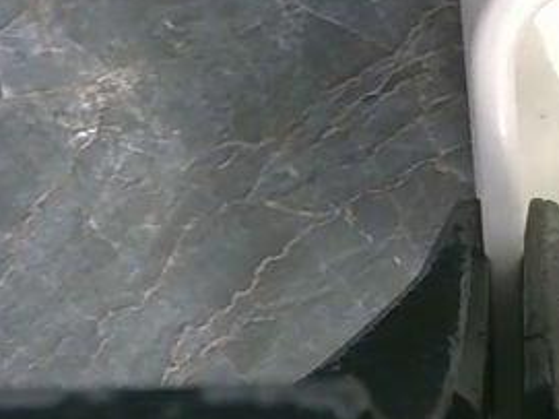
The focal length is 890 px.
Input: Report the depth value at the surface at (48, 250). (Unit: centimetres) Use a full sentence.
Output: Along the camera's viewing axis, the surface at (48, 250) is 18.4 centimetres out.
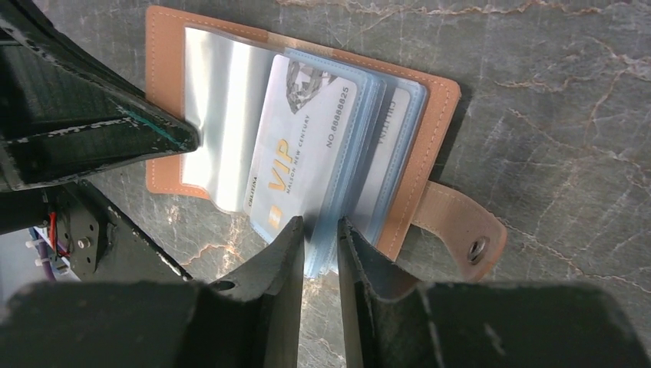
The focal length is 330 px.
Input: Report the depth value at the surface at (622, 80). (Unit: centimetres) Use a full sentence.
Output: Along the camera's viewing axis, the surface at (622, 80) is 10.8 centimetres out.
